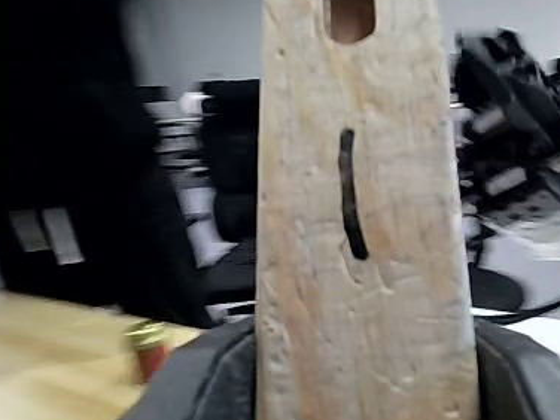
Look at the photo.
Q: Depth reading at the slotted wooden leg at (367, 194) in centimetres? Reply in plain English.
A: It's about 8.3 cm away.
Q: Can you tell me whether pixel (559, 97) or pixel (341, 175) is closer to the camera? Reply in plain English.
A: Pixel (341, 175), it seems.
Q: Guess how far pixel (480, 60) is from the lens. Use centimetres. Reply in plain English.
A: Its depth is about 21.9 cm.
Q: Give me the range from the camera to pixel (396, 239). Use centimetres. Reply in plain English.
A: Close to 7.9 cm.
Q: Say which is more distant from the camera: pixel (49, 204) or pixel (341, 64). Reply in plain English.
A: Pixel (49, 204) is further.
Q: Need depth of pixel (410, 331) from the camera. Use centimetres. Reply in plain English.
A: Looks like 7.3 cm.
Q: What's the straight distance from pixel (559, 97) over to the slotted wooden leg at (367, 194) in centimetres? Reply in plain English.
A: About 16.6 cm apart.
